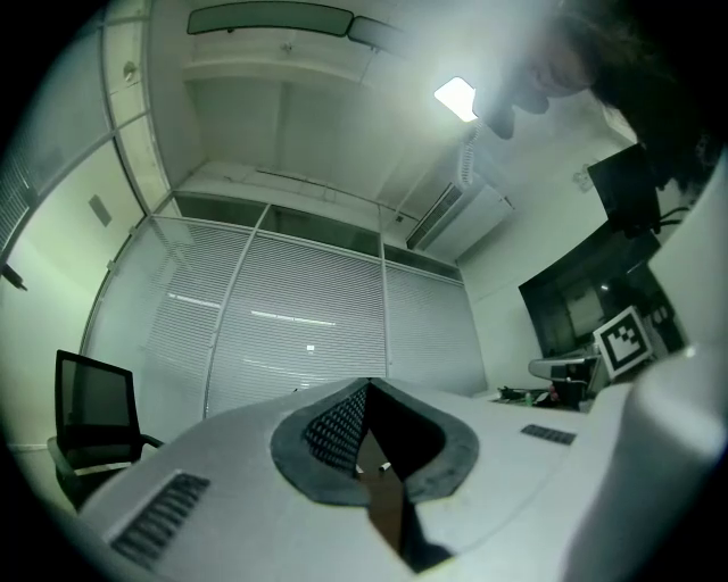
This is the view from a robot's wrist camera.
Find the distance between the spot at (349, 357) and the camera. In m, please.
Roughly 1.259 meters
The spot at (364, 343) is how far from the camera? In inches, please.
Roughly 53.3 inches
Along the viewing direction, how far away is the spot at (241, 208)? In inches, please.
Roughly 58.5 inches
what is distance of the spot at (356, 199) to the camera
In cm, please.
Roughly 220.8 centimeters
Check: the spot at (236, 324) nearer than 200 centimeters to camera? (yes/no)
Yes
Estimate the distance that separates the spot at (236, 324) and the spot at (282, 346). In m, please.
Roughly 0.373 meters
